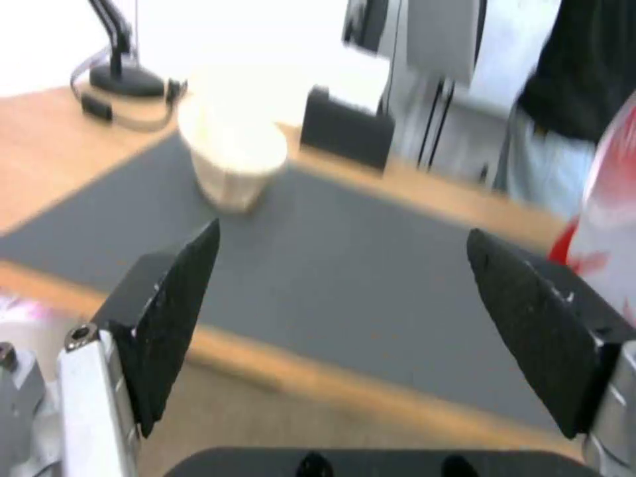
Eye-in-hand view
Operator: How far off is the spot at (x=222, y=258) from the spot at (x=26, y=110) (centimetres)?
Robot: 39.8 cm
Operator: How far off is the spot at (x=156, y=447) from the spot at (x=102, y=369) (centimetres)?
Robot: 121.2 cm
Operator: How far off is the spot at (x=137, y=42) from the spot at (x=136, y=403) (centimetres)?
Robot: 98.8 cm
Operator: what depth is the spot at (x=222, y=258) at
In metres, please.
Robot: 0.362 m
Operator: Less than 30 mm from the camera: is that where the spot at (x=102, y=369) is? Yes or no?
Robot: no
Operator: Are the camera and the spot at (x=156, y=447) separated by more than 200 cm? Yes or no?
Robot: no
